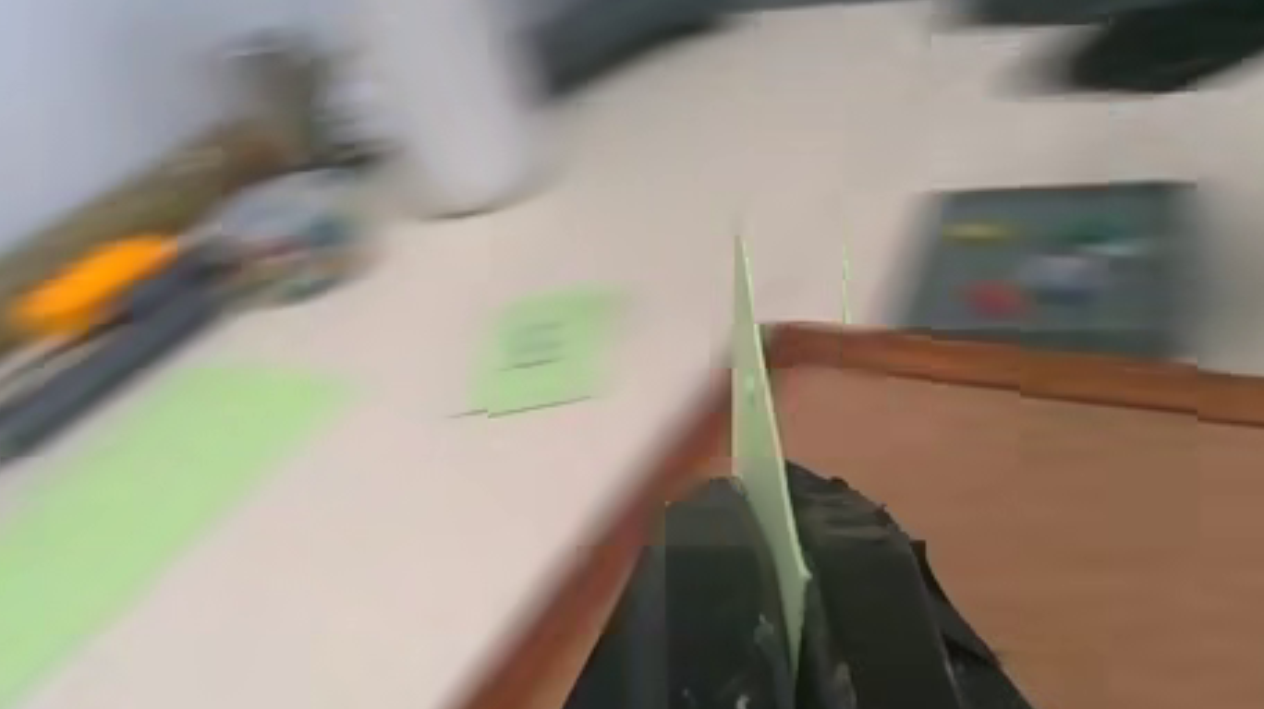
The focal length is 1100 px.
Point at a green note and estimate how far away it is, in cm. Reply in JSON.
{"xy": [544, 355], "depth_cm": 39.0}
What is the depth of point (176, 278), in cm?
51.1
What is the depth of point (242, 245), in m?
0.490
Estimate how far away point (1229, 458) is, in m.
0.253
